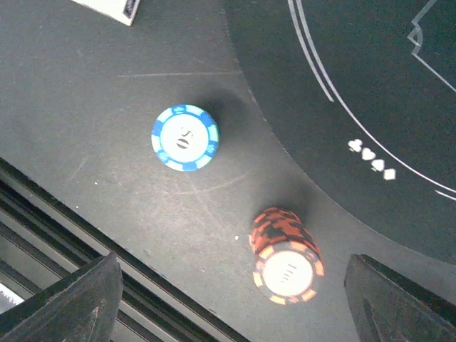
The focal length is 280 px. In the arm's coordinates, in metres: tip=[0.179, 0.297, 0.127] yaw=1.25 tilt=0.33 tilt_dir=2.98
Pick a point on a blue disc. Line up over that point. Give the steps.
Blue disc: at (184, 132)
Spot straight below the gripper: (240, 195)
Offset right in the picture ≈ -0.033 m
Offset up in the picture ≈ 0.048 m
Picture right, in the arm's axes = (cos(yaw), sin(yaw)) = (cos(1.25), sin(1.25)) = (0.315, 0.949)
Picture up, in the arm's axes = (-sin(yaw), cos(yaw)) = (-0.949, 0.315)
Move = offset right × picture right + offset up × picture up = -0.033 × (0.315, 0.949) + 0.048 × (-0.949, 0.315) = (-0.056, -0.016) m
Target = tip + move = (0.179, 0.297) + (-0.056, -0.016) = (0.123, 0.281) m
Length of the move = √((-0.056)² + (-0.016)²) = 0.058 m
Already lined up (within 0.02 m)? 0.058 ≥ 0.02, so no
